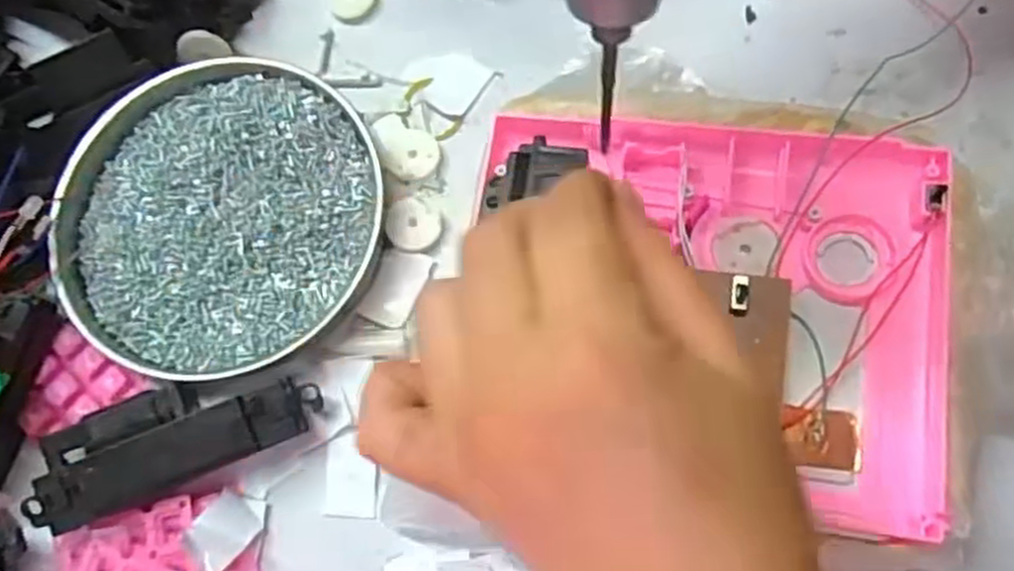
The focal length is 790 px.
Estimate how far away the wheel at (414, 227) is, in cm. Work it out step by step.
Edge pixels: (385, 224), (442, 224)
True size ~ 2.4 cm
Size in the image = 442 - 385 = 57 px
Distance from the camera = focal length * true size / size in the image = 790 * 2.4 / 57 = 33.3 cm
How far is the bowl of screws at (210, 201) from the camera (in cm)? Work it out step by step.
Edge pixels: (50, 220), (382, 220)
True size ~ 13.7 cm
Size in the image = 382 - 50 = 332 px
Distance from the camera = focal length * true size / size in the image = 790 * 13.7 / 332 = 32.6 cm
